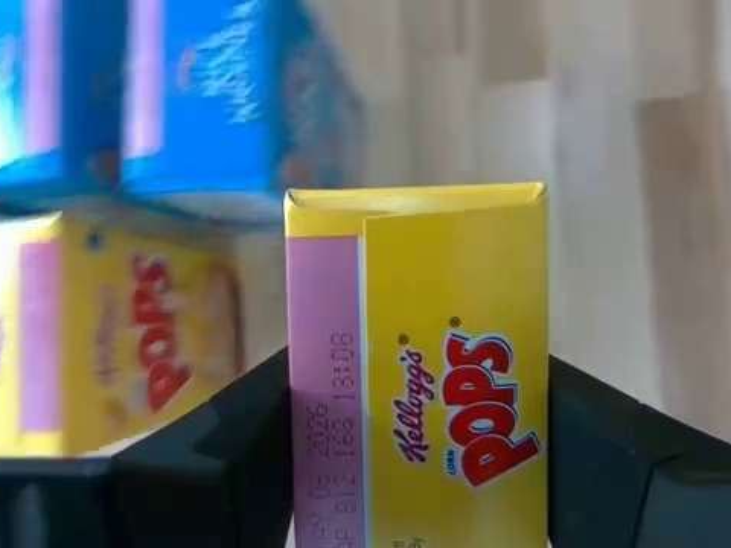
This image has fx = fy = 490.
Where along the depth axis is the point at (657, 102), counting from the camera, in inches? Close to 10.3 inches.
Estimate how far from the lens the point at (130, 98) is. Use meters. Close to 0.138 meters.
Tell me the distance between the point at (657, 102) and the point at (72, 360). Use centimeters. Estimated: 29.3 centimeters.
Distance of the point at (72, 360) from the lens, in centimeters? 14.2 centimeters, roughly.
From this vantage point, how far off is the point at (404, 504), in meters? I'd say 0.078 meters.
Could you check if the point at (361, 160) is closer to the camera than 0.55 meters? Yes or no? Yes.
